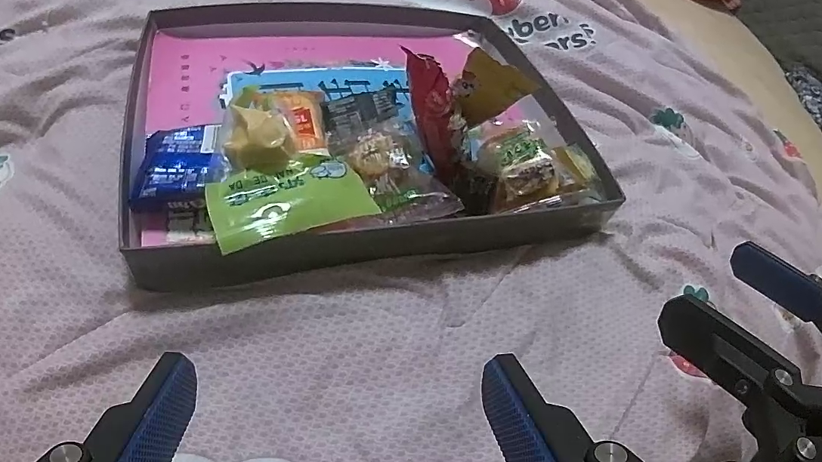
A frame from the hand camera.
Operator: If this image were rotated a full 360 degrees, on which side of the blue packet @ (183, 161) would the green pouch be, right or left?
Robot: right
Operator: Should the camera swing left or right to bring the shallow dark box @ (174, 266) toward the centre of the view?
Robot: left
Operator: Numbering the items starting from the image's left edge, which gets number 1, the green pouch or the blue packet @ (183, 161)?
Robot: the blue packet
